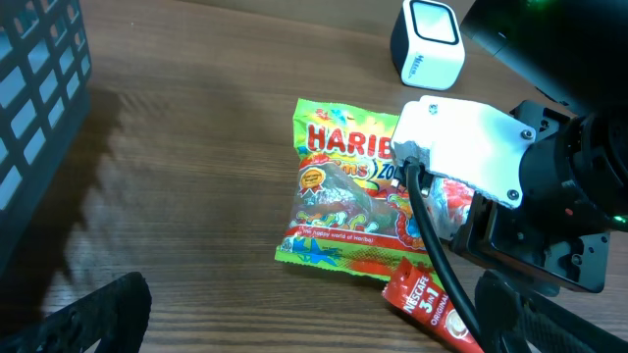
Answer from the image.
| jaws-to-packet @ (413, 292) translation | right 6.9 cm / down 9.9 cm / forward 9.4 cm |
